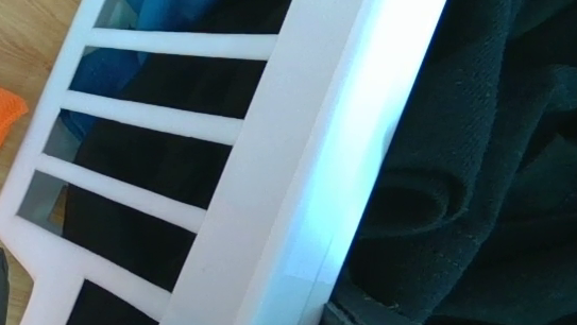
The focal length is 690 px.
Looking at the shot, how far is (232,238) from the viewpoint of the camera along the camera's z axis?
0.392 ft

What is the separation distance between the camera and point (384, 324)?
0.104 metres

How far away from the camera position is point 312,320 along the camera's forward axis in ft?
0.368

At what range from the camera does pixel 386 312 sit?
0.364 feet

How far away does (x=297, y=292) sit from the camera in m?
0.112

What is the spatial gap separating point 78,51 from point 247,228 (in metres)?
0.105

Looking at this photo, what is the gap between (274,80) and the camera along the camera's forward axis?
12.8 centimetres

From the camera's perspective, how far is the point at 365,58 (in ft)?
0.385

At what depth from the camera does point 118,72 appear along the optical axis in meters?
0.185

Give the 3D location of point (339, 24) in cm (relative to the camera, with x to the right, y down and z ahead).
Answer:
(0.8, -2.3, 12.2)

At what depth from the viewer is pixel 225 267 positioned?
11.8 centimetres

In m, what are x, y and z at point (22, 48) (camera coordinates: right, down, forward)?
(-0.088, -0.038, 0.217)

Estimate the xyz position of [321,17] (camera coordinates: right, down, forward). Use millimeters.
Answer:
(5, -26, 126)
